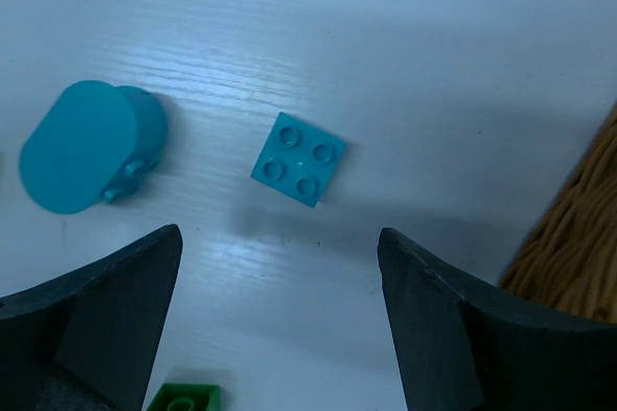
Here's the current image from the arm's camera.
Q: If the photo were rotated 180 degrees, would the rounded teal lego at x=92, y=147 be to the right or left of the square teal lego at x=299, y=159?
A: Right.
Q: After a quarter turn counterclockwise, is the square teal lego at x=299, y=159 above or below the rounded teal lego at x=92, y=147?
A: Above.
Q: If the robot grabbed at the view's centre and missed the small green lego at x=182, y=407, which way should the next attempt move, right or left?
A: Left.
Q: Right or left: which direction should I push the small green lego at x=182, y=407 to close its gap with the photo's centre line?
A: Right.
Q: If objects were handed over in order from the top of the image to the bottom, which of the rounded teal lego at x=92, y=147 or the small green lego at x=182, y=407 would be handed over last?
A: The small green lego.
